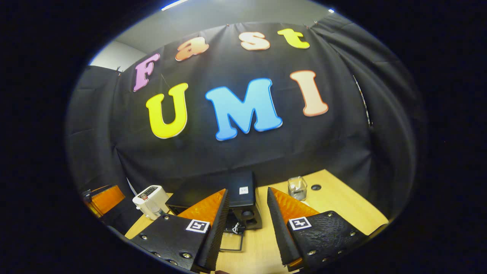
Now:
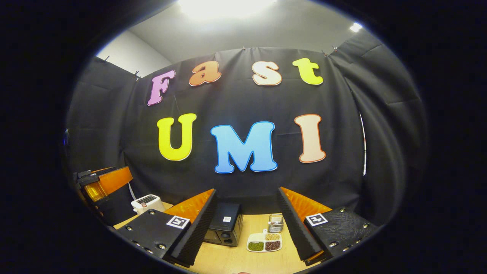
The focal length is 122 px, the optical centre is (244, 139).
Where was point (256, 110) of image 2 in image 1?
[250, 70]
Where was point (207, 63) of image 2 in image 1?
[193, 40]
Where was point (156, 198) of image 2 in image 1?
[158, 188]
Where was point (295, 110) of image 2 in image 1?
[288, 68]
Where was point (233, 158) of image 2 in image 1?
[234, 119]
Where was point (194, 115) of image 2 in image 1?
[185, 85]
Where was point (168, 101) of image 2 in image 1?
[155, 81]
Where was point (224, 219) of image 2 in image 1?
[241, 191]
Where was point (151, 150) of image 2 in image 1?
[143, 134]
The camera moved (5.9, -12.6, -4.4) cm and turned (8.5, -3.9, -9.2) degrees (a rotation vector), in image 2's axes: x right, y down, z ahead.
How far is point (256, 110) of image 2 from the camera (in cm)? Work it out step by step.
Match in image 1: (250, 70)
Lens distortion: too large to triangulate
Depth by eye ≈ 59.8 cm
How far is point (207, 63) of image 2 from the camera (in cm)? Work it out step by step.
Match in image 1: (193, 40)
Lens distortion: too large to triangulate
Depth by eye ≈ 64.7 cm
